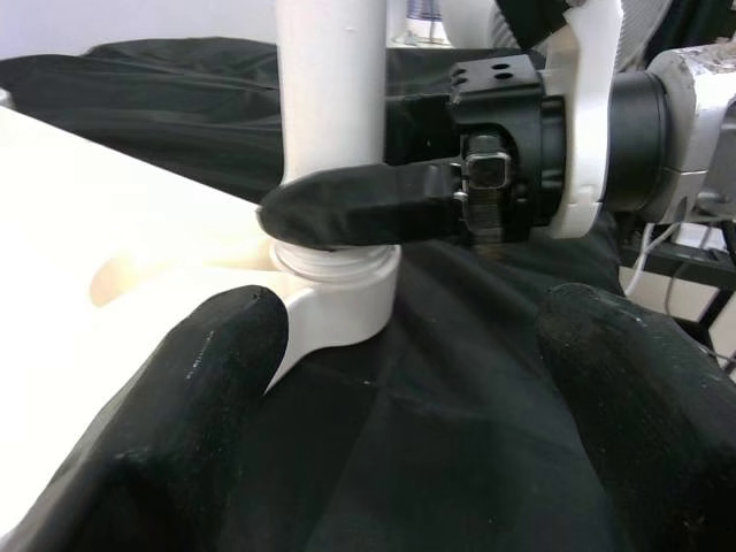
Depth to pixel x=622, y=469, please. Use cm. Format: JSON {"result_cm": 7.0}
From the camera, how far is pixel x=659, y=173, in cm? Format: JSON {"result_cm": 14.1}
What's the camera-distance offset of pixel x=481, y=524 beyond pixel x=281, y=305, in cm? Format: JSON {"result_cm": 5.3}
Please report the distance between the lens and pixel x=675, y=89. Use cm. Format: JSON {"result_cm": 13.4}
Quick one: depth of pixel x=386, y=412, in cm? Format: JSON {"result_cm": 19.1}
Say the depth of pixel x=665, y=328. Use cm. Format: JSON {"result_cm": 7.1}
